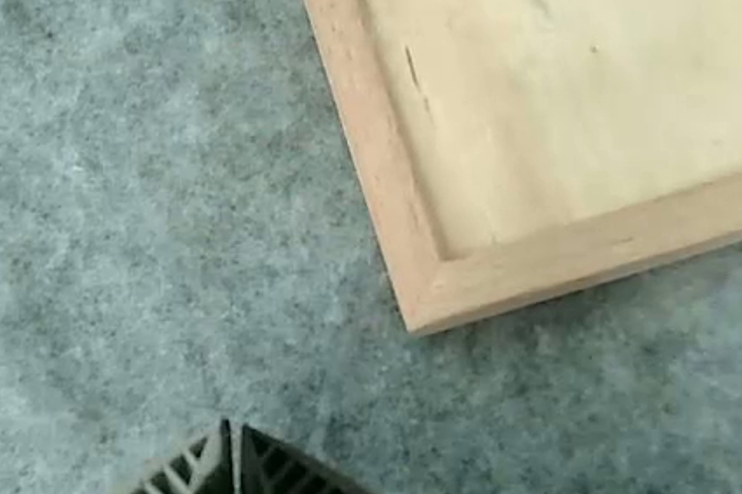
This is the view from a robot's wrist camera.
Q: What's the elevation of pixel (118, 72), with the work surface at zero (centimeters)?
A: 0.0
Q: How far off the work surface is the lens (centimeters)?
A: 13.4
